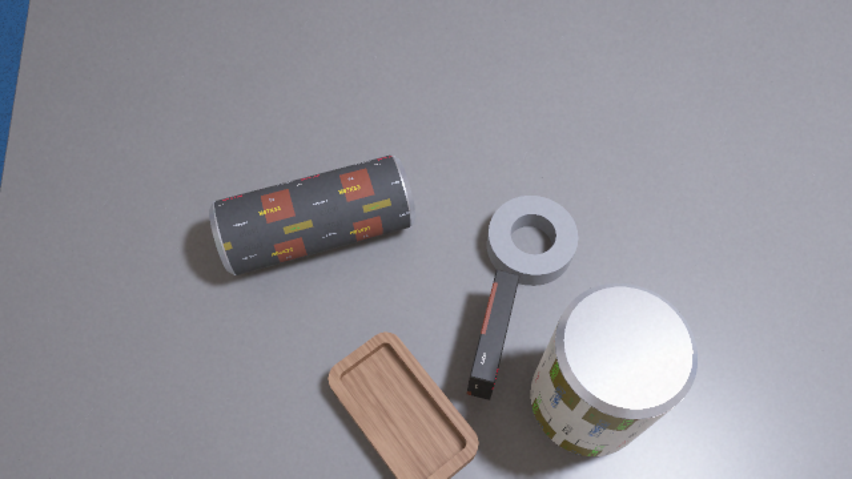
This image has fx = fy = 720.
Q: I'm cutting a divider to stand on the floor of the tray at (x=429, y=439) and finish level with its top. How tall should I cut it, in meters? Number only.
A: 0.008
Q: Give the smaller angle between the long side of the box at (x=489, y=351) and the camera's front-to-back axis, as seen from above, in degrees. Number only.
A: 15
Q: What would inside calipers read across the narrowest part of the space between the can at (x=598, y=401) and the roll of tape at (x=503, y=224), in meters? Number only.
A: 0.048
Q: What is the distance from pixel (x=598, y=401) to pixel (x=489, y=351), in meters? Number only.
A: 0.096
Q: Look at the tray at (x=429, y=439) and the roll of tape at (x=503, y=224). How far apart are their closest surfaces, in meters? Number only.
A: 0.088
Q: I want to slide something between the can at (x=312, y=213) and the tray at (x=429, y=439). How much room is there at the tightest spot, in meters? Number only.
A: 0.068
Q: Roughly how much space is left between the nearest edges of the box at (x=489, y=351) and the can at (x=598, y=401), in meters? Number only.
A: 0.024
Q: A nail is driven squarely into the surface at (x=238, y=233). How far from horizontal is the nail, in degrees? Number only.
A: 62
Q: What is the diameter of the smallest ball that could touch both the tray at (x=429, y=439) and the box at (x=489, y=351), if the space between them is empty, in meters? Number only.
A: 0.014
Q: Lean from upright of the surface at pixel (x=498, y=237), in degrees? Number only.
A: 90
